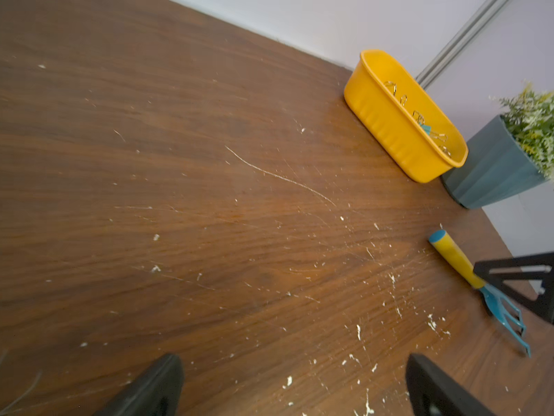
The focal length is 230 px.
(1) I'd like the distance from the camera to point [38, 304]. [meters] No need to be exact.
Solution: 0.14 meters
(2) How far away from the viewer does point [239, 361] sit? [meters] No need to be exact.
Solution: 0.16 meters
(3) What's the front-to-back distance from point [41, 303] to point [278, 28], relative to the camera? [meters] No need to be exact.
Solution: 0.30 meters
